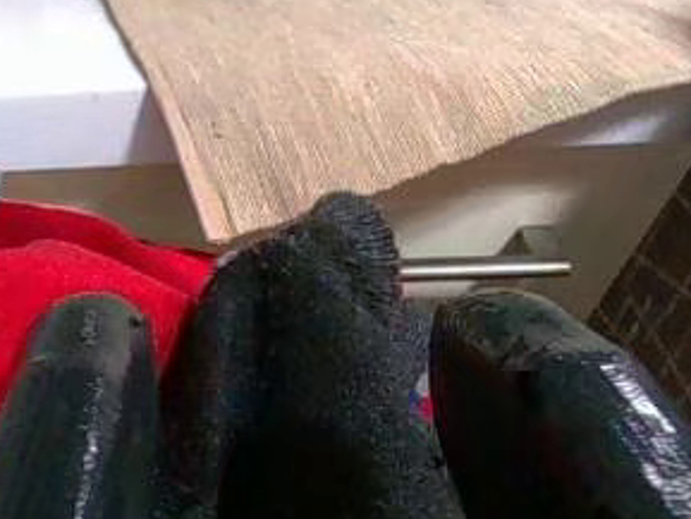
point-to-point distance the point at column 32, row 295–the black sock at column 290, row 515 (mm): 49
lens-to-black sock at column 290, row 515 distance (mm): 103
depth reading for the point at column 677, row 142 (mm): 387
farther one between the point at column 515, row 44 and the point at column 582, row 395: point at column 515, row 44
closer one (the point at column 49, row 321, the point at column 32, row 295): point at column 49, row 321
nearer to lens (the point at column 343, row 180 / the point at column 132, row 333): point at column 132, row 333
